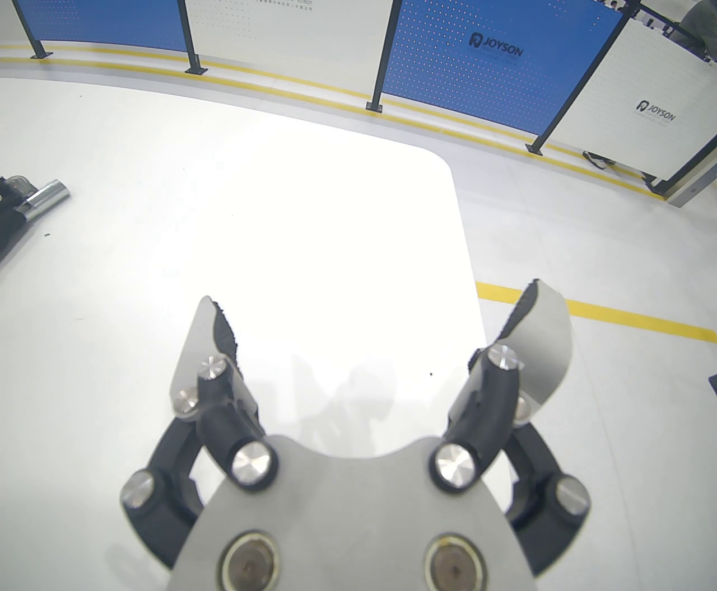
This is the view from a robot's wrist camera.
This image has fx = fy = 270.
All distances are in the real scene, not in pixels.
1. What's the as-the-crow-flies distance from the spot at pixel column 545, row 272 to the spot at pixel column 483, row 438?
Roughly 181.1 cm.
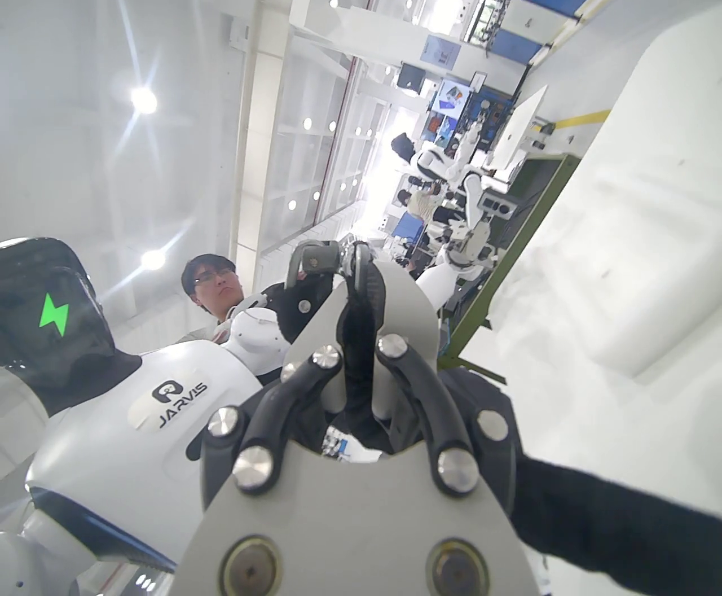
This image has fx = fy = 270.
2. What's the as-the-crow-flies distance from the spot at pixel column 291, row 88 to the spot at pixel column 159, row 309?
Roughly 513.3 cm.
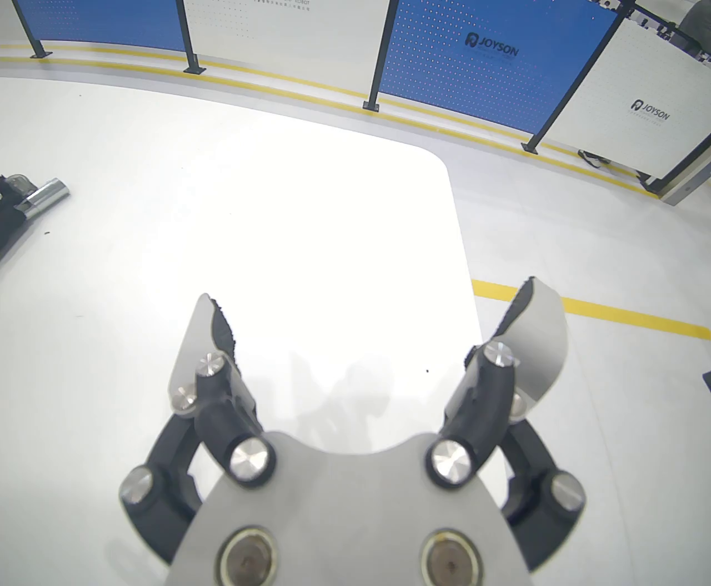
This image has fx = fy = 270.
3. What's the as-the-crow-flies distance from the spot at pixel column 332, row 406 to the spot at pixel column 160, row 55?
Roughly 321.0 cm.
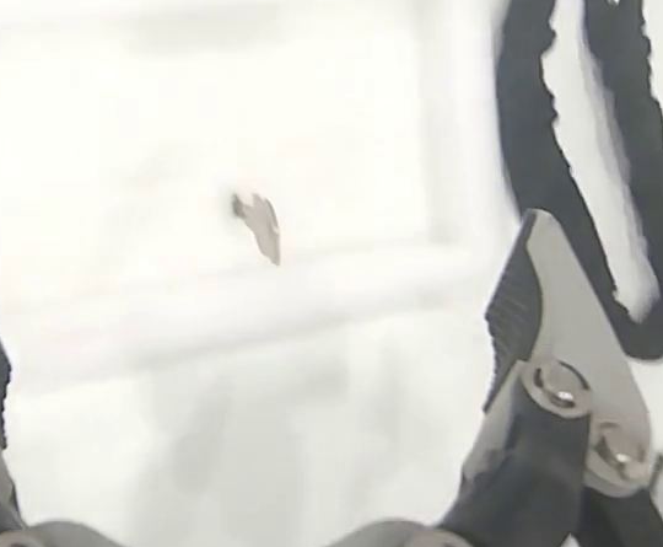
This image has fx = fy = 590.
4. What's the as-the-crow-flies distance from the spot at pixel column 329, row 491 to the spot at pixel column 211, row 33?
Roughly 24.7 cm.
